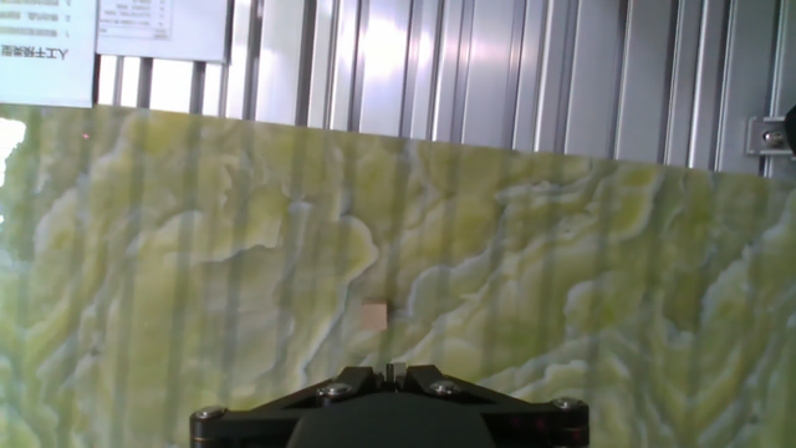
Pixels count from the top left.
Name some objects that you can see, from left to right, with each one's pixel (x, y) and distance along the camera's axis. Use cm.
white paper sheet: [47, 47]; 42.7 cm
white paper sheet: [192, 30]; 43.0 cm

